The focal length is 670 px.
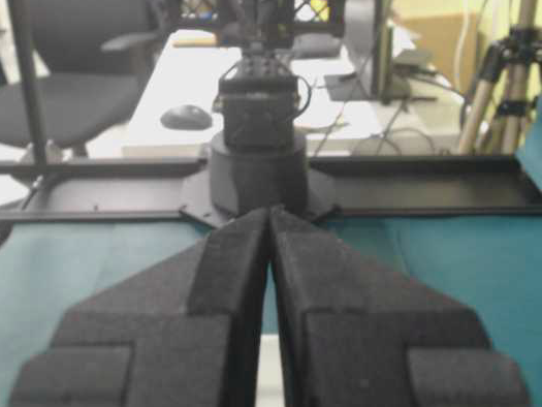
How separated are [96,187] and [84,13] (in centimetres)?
147.4

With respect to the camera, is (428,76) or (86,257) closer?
(86,257)

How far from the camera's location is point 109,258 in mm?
724

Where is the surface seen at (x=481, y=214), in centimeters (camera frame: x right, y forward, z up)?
(25.4, 81.4, -1.3)

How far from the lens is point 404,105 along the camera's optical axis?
126.5 centimetres

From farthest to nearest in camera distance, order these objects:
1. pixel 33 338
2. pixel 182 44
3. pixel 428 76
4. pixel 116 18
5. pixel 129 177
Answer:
pixel 116 18 > pixel 182 44 > pixel 428 76 > pixel 129 177 > pixel 33 338

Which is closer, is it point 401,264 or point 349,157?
point 401,264

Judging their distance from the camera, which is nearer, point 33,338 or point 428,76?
point 33,338

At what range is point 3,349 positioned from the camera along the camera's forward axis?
590 mm

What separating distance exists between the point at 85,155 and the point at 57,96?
253 mm

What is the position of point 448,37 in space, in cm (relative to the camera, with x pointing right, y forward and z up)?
(69.0, 263.3, 64.4)

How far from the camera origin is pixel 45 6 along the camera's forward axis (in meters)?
2.188

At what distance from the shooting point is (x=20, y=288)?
2.208 ft

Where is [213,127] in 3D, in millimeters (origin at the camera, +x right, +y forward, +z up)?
(-104, 1207, 136)

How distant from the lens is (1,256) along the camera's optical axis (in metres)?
0.727

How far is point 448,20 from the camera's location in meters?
2.603

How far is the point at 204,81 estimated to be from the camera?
4.808 feet

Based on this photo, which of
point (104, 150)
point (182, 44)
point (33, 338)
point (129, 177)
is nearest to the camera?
point (33, 338)

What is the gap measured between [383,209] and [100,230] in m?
0.338

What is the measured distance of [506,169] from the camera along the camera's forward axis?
92.7 cm

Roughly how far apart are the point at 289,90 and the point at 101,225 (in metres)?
0.271

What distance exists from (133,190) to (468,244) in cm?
42.5

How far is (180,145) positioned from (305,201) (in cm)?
41.2
